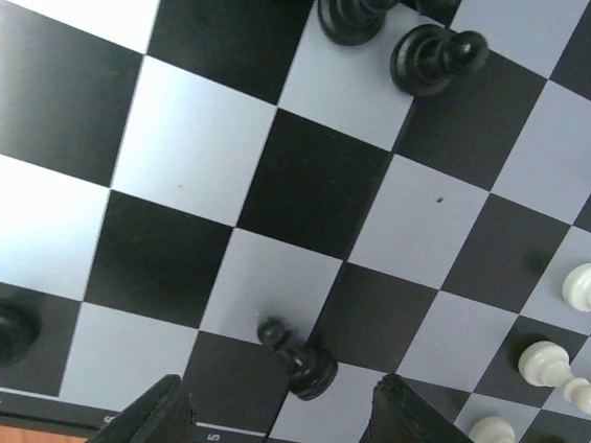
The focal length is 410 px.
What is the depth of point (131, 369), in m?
0.12
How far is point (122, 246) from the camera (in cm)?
10.3
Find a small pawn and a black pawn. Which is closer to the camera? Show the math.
Small pawn: pixel (493, 434), depth ≈ 14.0 cm
Black pawn: pixel (312, 368), depth ≈ 11.1 cm
Depths: 11.1 < 14.0
Closer to the camera: black pawn
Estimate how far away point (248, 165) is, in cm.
10.1
